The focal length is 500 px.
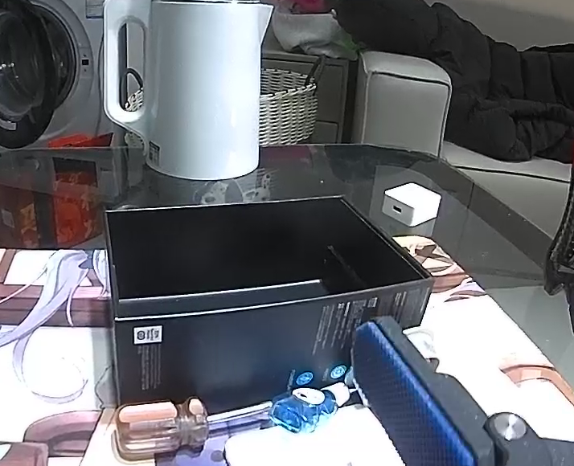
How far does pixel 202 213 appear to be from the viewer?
0.33m

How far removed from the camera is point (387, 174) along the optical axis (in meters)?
0.66

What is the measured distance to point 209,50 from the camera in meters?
0.51

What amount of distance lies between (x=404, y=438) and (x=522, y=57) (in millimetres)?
1434

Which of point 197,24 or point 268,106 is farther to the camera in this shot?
point 268,106

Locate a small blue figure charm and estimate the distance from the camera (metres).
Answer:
[304, 406], 0.237 metres

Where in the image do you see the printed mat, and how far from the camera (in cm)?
(6, 447), 20.6 cm

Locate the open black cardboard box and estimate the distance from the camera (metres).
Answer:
[264, 278], 0.366 metres

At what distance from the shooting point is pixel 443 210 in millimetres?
561

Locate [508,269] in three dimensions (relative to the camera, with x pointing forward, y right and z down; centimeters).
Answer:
(44.8, 21.9, 3.9)

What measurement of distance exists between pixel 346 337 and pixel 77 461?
0.15 meters

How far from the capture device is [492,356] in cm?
32.9

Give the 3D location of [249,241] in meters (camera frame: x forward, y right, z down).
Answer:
(0.348, -0.026, 0.006)

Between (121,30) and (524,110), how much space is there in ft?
3.14

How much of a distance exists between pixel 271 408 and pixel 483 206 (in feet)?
1.45

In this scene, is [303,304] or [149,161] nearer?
[303,304]

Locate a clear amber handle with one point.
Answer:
(159, 427)

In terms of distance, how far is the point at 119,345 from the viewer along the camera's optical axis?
0.21 metres

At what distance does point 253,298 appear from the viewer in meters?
0.36

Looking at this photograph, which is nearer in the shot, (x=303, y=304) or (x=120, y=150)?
(x=303, y=304)

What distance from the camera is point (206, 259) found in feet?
1.12
